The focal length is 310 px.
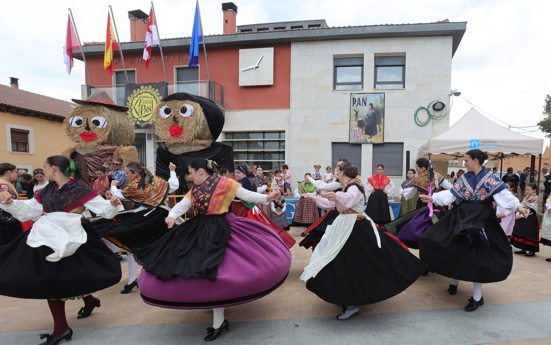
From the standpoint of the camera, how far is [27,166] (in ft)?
57.1

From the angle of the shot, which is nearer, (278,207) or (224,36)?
(278,207)

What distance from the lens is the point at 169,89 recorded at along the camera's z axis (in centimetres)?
1252

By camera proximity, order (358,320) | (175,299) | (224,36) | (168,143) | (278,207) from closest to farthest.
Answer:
(175,299), (358,320), (168,143), (278,207), (224,36)

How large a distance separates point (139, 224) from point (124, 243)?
12.4 inches

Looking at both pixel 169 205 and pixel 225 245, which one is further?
pixel 169 205

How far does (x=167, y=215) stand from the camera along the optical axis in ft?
16.1

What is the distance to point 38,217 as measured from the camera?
3.48m

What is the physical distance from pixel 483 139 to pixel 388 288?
636 cm

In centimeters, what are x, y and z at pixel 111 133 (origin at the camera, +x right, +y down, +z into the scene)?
(-384, -91, 723)

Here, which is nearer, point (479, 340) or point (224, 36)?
point (479, 340)

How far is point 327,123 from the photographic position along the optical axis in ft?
40.0

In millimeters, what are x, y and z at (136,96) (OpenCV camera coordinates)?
(-5643, -3104, 12516)

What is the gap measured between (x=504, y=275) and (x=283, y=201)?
4675 mm

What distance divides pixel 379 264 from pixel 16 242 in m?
3.67

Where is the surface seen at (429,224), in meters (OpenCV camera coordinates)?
(2.33, 0.79, 4.67)

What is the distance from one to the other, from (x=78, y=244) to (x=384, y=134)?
1102 cm

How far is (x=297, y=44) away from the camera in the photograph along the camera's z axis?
12.3 metres

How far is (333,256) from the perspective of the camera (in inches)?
129

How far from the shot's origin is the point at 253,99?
42.0 feet

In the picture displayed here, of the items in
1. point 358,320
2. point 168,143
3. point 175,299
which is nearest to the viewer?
point 175,299

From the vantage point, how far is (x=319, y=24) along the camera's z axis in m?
21.1

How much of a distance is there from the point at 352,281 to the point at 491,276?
1.60 m
